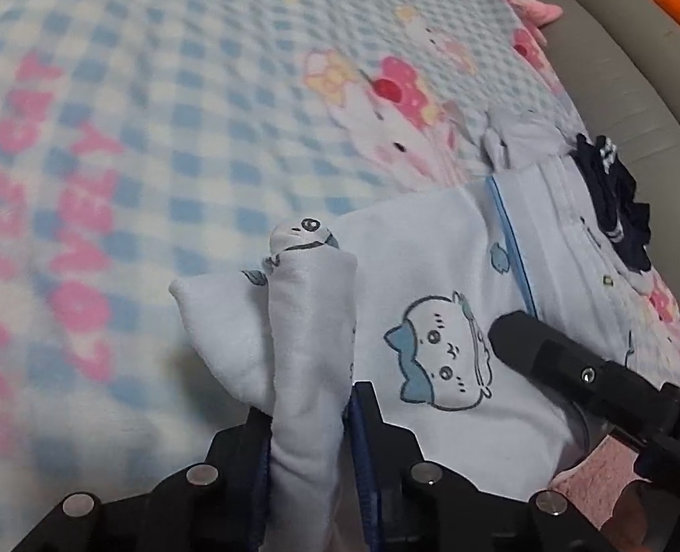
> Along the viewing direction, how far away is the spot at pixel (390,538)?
About 0.063 meters.
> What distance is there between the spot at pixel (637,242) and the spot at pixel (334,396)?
About 0.562 meters.
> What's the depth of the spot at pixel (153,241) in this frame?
About 0.150 meters.
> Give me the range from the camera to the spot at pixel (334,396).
About 0.104 meters.
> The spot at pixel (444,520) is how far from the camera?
About 0.062 meters.
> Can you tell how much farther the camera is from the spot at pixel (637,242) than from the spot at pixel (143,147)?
About 0.305 meters.
